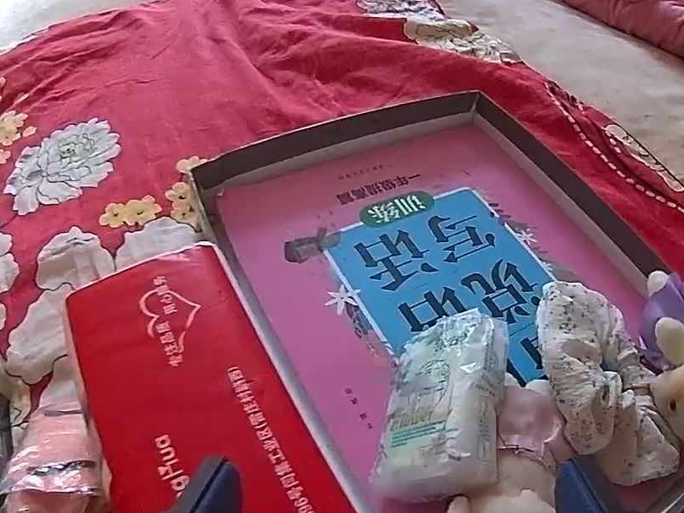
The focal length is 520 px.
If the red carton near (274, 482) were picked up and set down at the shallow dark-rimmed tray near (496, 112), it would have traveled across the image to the right.
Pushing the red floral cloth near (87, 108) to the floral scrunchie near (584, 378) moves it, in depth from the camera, closer
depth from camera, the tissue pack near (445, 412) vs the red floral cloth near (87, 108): closer
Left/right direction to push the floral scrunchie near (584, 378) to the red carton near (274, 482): left.
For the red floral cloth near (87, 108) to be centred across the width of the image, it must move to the right.
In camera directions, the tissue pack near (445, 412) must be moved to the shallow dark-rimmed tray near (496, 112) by 5.3 cm right, 19.3 cm up and 15.8 cm forward.
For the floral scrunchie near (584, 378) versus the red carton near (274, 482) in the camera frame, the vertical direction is up.
